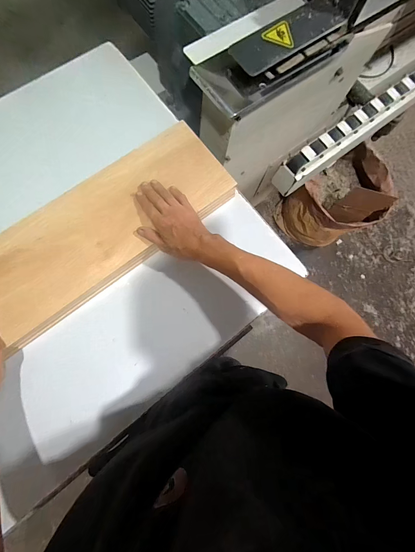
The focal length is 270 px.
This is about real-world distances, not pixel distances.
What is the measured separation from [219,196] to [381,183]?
85.7 cm

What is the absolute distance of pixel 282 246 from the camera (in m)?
0.56

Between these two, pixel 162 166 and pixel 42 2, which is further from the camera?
pixel 42 2

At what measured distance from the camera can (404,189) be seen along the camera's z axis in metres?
1.64

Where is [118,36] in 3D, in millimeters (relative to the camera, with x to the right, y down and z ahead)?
(-565, -1515, 1726)

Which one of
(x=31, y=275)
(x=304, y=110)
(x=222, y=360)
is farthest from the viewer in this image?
(x=304, y=110)

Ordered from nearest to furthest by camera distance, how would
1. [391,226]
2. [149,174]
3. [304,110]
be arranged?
[149,174] → [304,110] → [391,226]

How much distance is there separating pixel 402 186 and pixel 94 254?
1872 millimetres

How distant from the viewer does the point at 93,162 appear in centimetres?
70.5

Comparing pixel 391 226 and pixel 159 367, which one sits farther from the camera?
pixel 391 226

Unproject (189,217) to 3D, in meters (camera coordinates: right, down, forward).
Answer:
(-0.031, -0.102, 0.471)

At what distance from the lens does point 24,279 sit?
461 mm

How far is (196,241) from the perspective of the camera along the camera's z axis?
0.45 m

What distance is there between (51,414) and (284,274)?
1.468ft

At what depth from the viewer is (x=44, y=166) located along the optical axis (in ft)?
2.13

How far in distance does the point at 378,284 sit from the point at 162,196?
1.49 meters

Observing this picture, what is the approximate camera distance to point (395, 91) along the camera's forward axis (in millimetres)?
554

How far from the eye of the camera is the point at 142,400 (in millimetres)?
487

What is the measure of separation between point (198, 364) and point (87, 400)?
20.0 centimetres

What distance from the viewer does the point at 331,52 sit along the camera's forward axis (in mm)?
591

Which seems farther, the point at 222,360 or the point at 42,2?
the point at 42,2

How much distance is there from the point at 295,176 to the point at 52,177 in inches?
22.49

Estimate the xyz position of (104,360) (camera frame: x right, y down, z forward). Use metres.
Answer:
(-0.186, 0.153, 0.488)
